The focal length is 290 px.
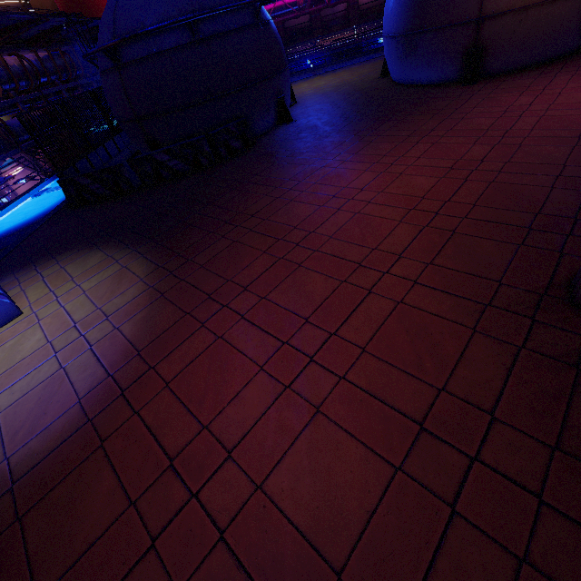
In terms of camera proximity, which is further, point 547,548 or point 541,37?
point 541,37

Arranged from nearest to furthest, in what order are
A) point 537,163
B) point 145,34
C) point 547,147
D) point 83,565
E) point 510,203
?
point 83,565 < point 510,203 < point 537,163 < point 547,147 < point 145,34

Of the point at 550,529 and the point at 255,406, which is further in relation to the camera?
the point at 255,406

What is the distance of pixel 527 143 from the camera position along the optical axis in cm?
614

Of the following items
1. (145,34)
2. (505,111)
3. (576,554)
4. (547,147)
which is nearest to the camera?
(576,554)

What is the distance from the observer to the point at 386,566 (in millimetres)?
2088

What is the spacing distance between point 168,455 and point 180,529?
695 mm

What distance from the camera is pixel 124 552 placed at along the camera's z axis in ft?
8.21

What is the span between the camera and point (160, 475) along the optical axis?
2.91 meters

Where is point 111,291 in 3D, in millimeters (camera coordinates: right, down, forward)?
(-3469, 26, 5621)

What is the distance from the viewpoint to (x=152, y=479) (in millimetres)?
2891

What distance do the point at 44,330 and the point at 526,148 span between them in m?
9.99

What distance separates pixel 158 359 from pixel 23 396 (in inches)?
79.9

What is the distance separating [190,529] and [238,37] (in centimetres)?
1269

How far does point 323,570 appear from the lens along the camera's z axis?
2.14 m

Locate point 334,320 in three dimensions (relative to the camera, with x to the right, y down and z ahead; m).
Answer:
(0.58, 0.39, 3.85)

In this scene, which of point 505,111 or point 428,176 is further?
point 505,111

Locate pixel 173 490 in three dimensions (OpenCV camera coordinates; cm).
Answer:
(-111, 191, 278)

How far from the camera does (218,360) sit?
380 centimetres

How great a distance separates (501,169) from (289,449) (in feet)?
20.8

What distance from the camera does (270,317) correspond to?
4.15 meters

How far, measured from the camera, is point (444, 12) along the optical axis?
9602 millimetres

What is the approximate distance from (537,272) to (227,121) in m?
10.6
